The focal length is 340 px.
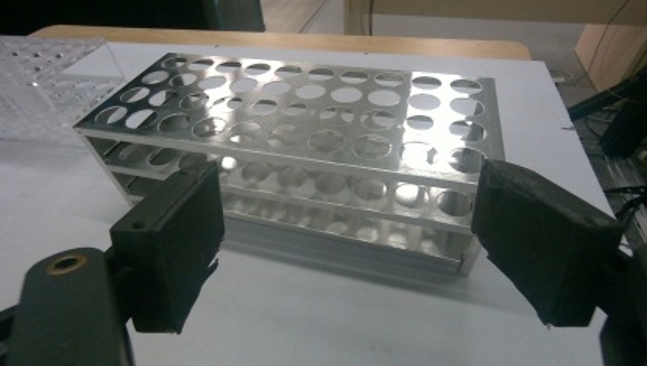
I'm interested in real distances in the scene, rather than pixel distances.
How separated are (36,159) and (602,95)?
4.954ft

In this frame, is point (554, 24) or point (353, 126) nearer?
point (353, 126)

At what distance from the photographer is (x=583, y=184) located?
0.246m

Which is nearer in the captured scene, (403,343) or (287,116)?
(403,343)

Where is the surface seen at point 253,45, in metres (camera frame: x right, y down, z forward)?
(-0.103, -0.202, 0.498)

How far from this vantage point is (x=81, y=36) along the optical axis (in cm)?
56.3

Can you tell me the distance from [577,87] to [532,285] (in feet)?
6.363

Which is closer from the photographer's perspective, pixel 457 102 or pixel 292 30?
pixel 457 102

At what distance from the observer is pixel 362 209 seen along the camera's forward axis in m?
0.184

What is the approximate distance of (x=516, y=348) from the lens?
168 mm

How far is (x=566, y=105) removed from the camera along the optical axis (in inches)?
58.25

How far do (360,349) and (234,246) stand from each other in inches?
4.02

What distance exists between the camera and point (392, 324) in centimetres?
18.1

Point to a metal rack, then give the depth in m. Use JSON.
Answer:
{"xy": [306, 151], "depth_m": 0.171}

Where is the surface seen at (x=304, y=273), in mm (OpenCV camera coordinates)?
(-11, 55, 206)

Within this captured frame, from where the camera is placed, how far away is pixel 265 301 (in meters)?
0.195

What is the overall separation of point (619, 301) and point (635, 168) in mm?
1577

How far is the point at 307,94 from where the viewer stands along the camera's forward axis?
0.213 meters
